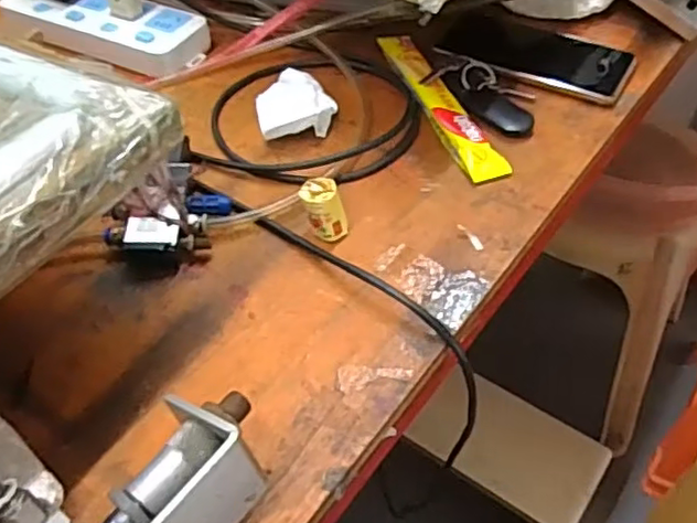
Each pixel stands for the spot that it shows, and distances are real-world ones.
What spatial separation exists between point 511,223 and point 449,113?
0.12m

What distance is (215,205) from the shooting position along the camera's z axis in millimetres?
481

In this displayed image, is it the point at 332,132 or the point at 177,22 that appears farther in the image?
the point at 177,22

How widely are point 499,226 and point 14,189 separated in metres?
0.31

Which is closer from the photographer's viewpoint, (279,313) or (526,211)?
(279,313)

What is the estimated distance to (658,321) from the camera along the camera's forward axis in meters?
0.96

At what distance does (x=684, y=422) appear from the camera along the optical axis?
104.3 cm

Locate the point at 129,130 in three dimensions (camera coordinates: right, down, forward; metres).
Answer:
(-0.108, -0.064, 0.339)

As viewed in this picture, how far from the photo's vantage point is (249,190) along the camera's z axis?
1.672 ft

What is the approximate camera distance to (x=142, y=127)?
1.128ft

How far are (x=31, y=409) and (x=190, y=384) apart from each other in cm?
9.0

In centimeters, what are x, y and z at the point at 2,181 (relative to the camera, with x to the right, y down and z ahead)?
(-15.1, -3.5, 30.2)

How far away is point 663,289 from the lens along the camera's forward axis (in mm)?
928

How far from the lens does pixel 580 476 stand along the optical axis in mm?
903

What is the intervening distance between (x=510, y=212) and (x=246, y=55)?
0.29 m

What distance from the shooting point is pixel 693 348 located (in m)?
1.25

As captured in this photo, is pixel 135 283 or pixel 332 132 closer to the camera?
pixel 135 283

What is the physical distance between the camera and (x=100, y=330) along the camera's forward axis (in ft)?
1.41

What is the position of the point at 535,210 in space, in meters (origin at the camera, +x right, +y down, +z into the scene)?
(0.134, -0.037, 0.492)

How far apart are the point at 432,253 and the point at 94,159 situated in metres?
0.23

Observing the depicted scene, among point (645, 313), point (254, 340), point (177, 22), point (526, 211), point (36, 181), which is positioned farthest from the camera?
point (645, 313)

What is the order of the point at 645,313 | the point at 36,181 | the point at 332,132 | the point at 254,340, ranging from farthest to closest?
the point at 645,313
the point at 332,132
the point at 254,340
the point at 36,181

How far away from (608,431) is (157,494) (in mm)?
959
